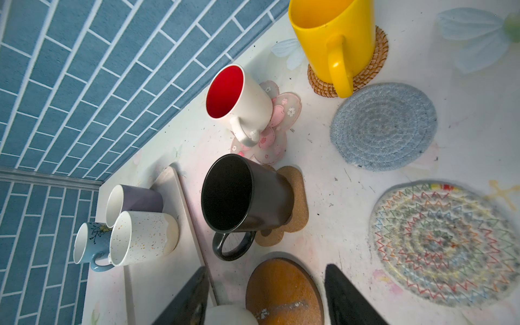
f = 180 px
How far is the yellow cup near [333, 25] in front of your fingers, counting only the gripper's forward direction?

15.2cm

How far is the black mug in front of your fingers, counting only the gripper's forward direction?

9.4cm

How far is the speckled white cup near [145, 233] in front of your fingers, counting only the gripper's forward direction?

18.5cm

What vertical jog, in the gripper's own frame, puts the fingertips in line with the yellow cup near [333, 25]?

Up by 12.5cm

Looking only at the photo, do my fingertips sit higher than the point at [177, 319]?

Yes

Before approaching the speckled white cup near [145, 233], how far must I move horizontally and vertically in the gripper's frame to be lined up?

Left by 21.7cm, then down by 16.0cm

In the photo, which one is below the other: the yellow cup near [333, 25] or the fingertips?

The fingertips

